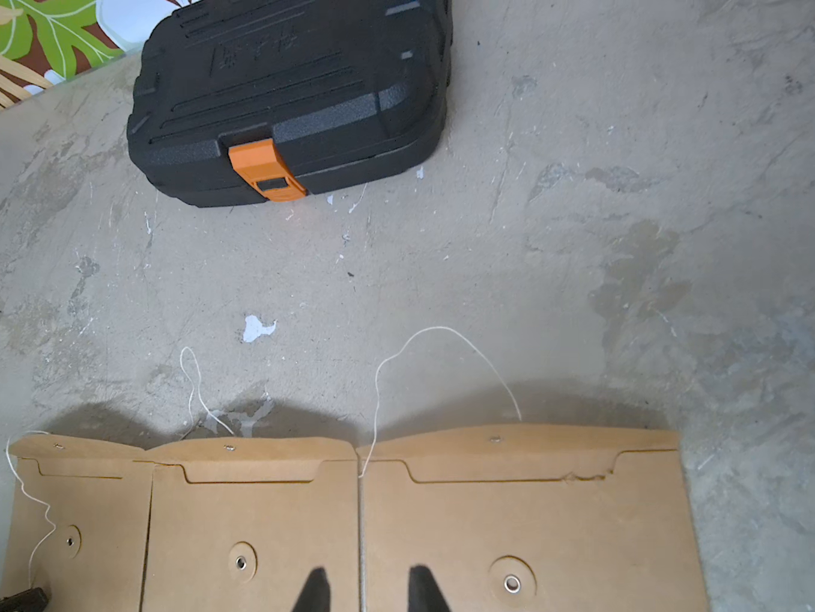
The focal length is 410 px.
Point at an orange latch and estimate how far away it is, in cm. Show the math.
Location: (257, 161)
Edges: (246, 144), (284, 201)
Span in the image = sqrt((284 - 246)^2 + (201 - 144)^2) = 69 px
Real span: about 4.9 cm
Distance = focal length * real span / span in the image = 410 * 4.9 / 69 = 29.1 cm
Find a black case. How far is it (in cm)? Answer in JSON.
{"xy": [325, 76], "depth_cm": 25.7}
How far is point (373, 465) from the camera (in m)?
0.26
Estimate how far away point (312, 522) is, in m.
0.27
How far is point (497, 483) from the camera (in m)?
0.23
